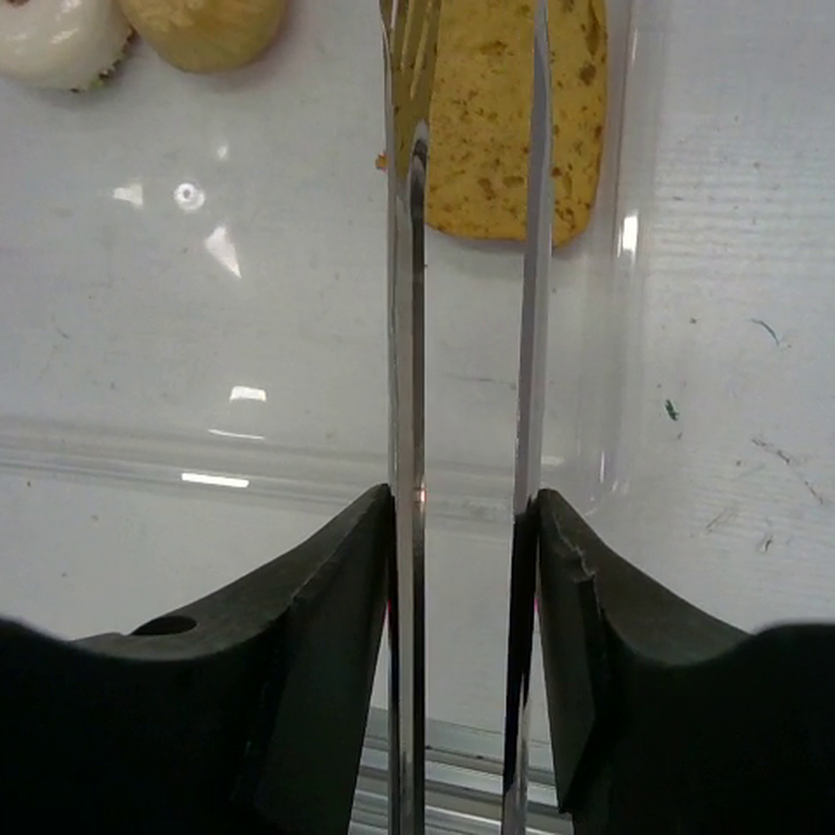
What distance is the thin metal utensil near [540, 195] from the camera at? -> 22.9 centimetres
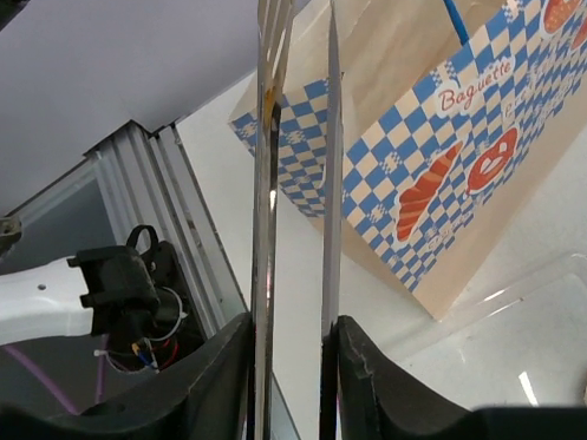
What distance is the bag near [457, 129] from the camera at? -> 27.2 centimetres
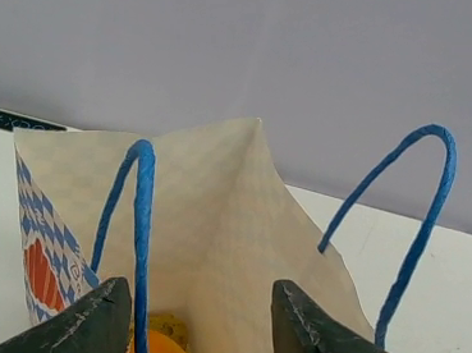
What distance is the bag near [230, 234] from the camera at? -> 37.1 centimetres
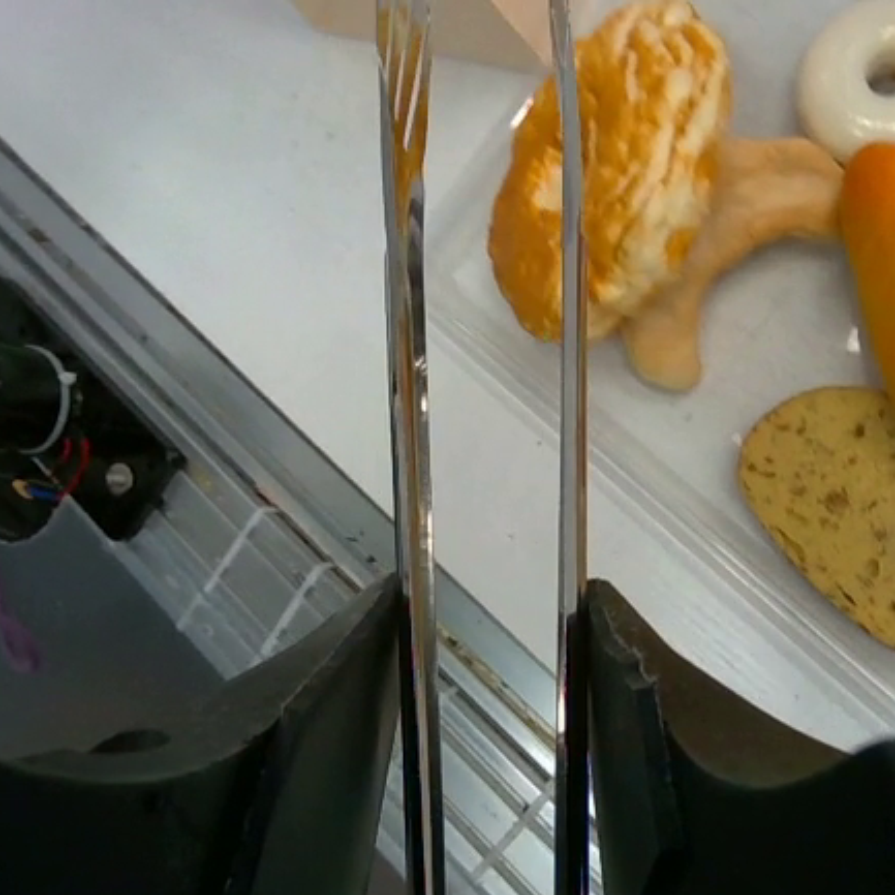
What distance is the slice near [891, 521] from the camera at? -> 31.5 centimetres
